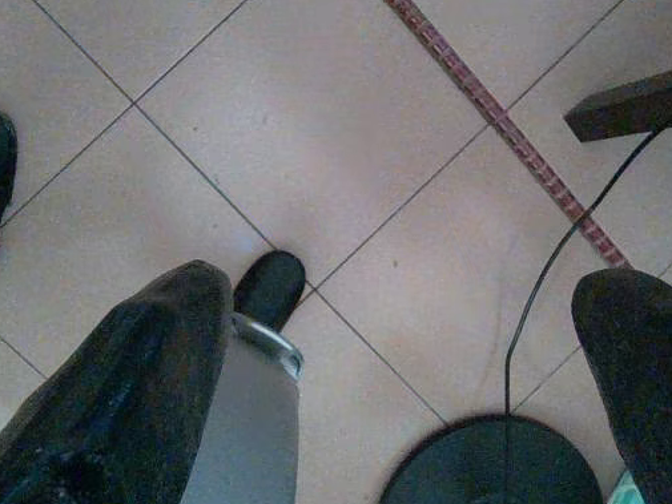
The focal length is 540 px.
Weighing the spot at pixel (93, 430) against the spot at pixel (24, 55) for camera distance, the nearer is the spot at pixel (93, 430).
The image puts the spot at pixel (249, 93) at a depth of 0.605 m.
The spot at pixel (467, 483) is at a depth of 0.660 m.
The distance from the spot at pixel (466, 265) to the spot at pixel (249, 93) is 0.324 m.
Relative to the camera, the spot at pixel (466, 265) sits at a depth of 0.653 m.
